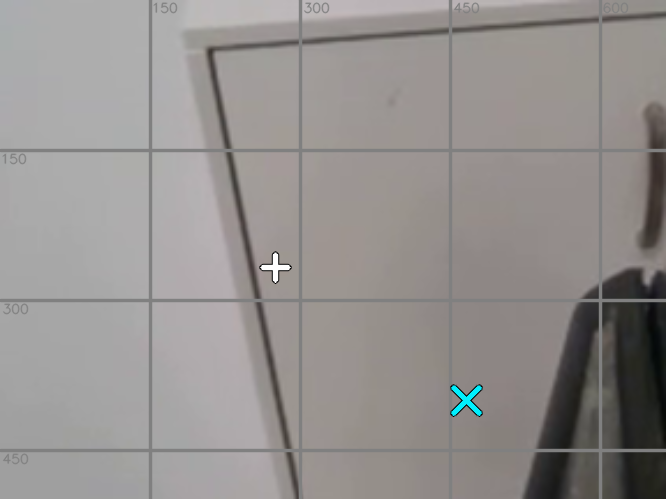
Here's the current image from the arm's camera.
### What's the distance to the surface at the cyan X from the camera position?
56.5 centimetres

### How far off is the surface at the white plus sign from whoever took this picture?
50.8 centimetres

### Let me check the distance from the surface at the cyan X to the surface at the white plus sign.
13.5 centimetres

